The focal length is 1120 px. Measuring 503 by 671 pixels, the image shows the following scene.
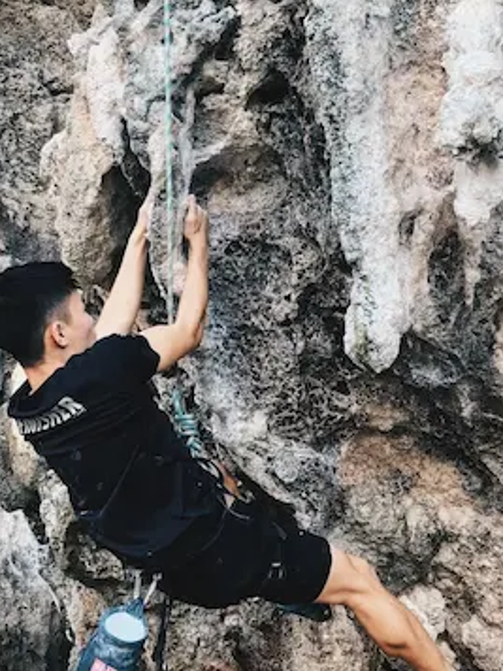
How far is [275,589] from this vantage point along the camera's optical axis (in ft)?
11.1

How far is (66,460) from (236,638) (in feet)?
4.48

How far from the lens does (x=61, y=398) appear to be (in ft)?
10.3

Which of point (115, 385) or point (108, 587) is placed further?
point (108, 587)

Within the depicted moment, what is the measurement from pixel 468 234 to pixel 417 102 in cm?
41

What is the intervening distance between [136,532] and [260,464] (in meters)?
0.60

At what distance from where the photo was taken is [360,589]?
11.3 ft

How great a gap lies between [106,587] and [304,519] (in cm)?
115

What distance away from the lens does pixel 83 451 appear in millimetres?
3240

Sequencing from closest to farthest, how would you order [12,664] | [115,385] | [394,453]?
[115,385] → [394,453] → [12,664]

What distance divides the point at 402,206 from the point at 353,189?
0.51 ft

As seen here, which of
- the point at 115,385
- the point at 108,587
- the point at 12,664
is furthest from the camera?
the point at 12,664

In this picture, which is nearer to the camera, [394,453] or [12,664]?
[394,453]

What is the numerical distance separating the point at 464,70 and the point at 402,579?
171 cm

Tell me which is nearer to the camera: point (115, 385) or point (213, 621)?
point (115, 385)

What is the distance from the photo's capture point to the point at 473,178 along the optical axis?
10.0 ft

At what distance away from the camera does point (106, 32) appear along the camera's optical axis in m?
3.98

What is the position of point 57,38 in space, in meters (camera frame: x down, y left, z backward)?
(-1.65, 1.08, -6.24)

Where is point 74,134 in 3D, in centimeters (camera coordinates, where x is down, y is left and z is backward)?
(-72, 63, -403)

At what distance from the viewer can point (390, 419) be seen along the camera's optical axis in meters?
3.62

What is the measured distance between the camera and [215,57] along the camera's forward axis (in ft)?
11.7

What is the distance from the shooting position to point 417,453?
3.64 metres

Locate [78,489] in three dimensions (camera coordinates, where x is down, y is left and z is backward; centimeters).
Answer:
(45, 50, -333)
